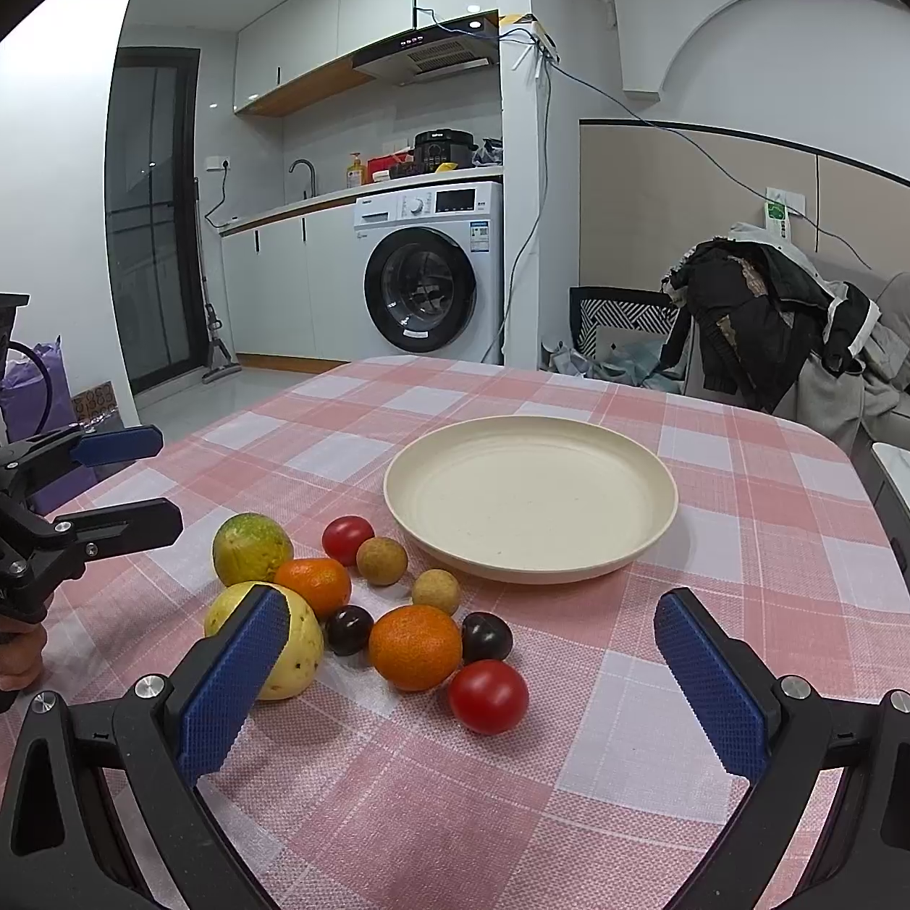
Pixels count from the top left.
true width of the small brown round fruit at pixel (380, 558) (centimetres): 2.9
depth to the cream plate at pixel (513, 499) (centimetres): 32.0
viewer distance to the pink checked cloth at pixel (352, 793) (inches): 5.4
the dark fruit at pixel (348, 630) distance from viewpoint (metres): 0.196
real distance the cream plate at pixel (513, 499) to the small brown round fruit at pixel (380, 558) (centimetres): 11.8
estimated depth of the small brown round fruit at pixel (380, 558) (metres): 0.239
